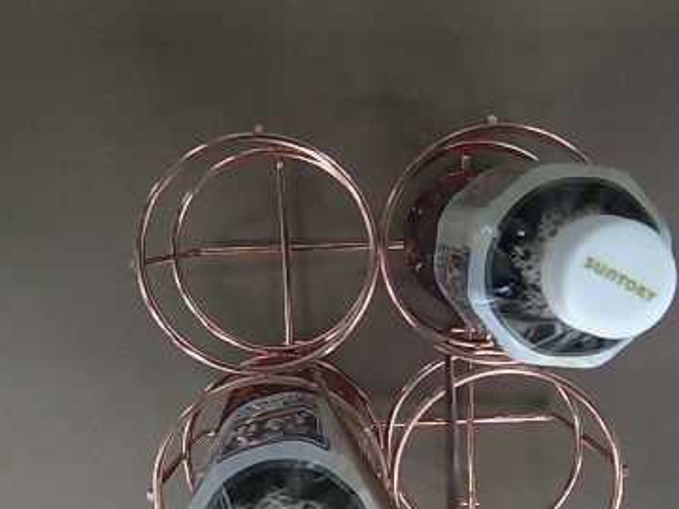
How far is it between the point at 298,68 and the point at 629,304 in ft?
0.845

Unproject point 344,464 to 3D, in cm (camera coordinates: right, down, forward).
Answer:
(0.1, 6.3, 25.8)

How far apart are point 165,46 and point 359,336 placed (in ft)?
0.551

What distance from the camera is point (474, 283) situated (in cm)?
26.1

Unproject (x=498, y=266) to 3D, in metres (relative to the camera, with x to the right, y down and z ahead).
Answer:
(0.046, 0.003, 0.252)

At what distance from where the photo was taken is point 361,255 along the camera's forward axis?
1.419 feet

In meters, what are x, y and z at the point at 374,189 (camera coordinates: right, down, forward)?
(0.017, -0.031, 0.431)

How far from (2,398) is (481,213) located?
292mm

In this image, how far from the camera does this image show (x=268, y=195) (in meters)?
0.435

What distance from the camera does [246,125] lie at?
0.435 metres

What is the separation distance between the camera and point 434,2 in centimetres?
42.4

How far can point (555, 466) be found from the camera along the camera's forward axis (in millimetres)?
429

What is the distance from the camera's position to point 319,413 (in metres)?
0.307

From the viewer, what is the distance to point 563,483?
430mm

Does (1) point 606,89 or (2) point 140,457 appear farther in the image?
(2) point 140,457

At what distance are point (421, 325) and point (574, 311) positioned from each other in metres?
0.204

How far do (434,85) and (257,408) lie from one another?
187 mm

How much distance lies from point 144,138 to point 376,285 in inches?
5.26

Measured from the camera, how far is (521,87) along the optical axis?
42.3cm

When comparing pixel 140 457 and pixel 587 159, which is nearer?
pixel 587 159
